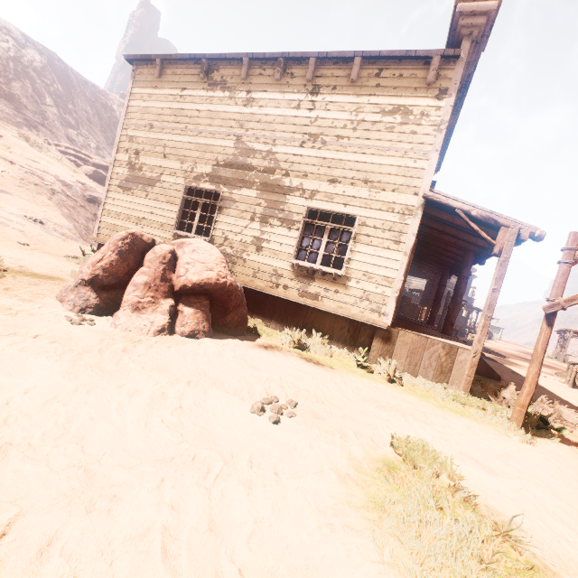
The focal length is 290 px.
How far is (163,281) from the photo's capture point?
17.5 ft

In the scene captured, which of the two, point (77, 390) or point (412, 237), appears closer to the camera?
point (77, 390)

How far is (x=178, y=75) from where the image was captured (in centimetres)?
913

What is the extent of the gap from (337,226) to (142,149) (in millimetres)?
7122

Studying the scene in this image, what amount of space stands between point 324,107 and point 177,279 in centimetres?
577

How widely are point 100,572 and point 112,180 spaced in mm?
11212

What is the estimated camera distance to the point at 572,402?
29.3 ft

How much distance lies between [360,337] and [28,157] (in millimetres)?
26331

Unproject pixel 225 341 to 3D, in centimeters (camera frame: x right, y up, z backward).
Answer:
(-119, -99, -540)

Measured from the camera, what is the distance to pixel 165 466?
205 centimetres

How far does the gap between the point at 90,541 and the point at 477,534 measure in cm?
241

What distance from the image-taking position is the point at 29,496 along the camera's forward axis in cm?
157

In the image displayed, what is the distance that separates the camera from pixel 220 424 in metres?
2.76

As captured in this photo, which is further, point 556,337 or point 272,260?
point 556,337

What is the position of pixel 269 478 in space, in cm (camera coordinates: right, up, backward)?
(-15, -143, -218)

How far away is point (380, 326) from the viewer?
665 cm

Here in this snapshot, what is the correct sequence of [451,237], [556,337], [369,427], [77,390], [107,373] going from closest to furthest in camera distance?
[77,390] < [107,373] < [369,427] < [451,237] < [556,337]

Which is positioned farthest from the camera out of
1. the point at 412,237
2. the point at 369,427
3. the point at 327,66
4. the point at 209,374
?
the point at 327,66

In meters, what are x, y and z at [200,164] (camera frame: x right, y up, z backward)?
(-2.65, 3.73, -8.69)

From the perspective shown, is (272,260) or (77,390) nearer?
(77,390)

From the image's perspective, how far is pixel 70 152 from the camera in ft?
97.5

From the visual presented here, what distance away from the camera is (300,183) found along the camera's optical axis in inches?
298

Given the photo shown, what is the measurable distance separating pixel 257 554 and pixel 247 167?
8238 millimetres
